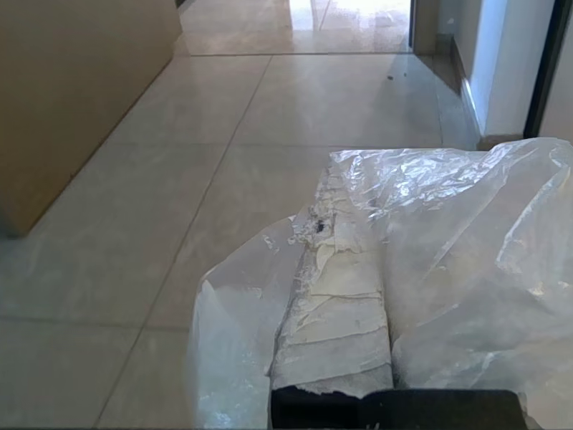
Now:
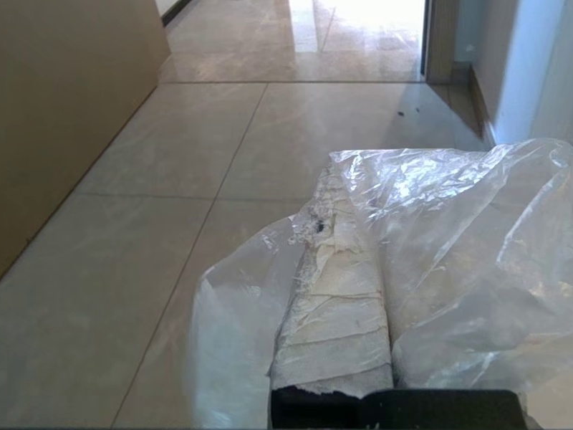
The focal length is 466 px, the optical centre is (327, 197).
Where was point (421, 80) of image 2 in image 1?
[409, 51]
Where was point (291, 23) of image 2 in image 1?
[290, 6]
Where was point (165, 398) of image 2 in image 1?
[195, 287]
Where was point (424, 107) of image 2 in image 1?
[411, 73]
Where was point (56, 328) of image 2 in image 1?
[99, 241]
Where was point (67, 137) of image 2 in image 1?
[99, 93]
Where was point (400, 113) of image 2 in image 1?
[389, 77]
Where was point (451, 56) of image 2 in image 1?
[435, 30]
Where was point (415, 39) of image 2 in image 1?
[404, 17]
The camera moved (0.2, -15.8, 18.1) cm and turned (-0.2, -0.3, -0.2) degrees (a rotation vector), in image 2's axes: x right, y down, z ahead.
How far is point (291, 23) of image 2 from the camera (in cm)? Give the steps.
In image 1: (290, 6)
Lens distortion: small
Without the rotation = (290, 6) rotated by (0.2, 0.3, 0.2) degrees = (293, 4)
Disparity in y = 4 − 23 = -19 px
Pixels from centre = 4 − 197 = -193 px
Depth = (focal length × move down − pixels from centre × move ahead) ÷ disparity = (466 × (-15.8) − (-193) × 18.1) ÷ (-19) = (-7362.8 − (-3493.3)) ÷ (-19) = -3869.5 ÷ (-19) = 203.7 cm
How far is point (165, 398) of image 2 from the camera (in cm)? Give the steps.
In image 1: (195, 287)
Lens distortion: small
Without the rotation = (195, 287) rotated by (0.2, 0.3, 0.2) degrees = (197, 285)
Disparity in y = 285 − 398 = -113 px
Pixels from centre = 285 − 197 = 88 px
Depth = (focal length × move down − pixels from centre × move ahead) ÷ disparity = (466 × (-15.8) − 88 × 18.1) ÷ (-113) = (-7362.8 − 1592.8) ÷ (-113) = -8955.6 ÷ (-113) = 79.3 cm
